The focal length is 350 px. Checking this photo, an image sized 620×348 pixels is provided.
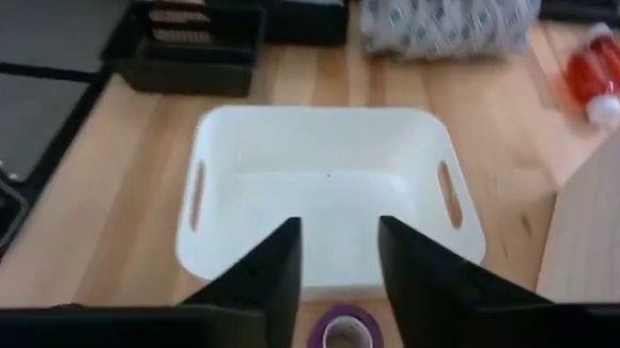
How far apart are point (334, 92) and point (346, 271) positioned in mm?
217

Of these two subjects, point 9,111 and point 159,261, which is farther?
point 9,111

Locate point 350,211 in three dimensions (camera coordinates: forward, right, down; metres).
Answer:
(0.318, 0.037, 0.035)

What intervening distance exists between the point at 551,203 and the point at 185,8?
448 millimetres

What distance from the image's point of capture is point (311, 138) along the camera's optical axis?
0.301 m

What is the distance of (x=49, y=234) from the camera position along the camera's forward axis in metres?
0.290

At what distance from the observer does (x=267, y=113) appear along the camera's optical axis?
0.907ft

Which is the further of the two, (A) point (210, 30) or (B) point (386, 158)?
(A) point (210, 30)

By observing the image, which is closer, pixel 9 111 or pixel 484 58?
pixel 484 58

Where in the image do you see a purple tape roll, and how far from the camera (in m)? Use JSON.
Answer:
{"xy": [345, 343], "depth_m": 0.239}

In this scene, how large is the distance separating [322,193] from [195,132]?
14.8 cm

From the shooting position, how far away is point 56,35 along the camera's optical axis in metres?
1.723

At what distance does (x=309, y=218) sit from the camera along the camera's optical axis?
0.312m

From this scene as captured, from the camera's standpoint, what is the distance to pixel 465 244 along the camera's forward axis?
237 mm

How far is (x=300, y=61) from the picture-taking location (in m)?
0.437

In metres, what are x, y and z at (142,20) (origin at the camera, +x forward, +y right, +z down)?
(0.408, -0.196, -0.180)

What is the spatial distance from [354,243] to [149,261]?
17.1cm

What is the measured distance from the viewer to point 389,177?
1.111 ft
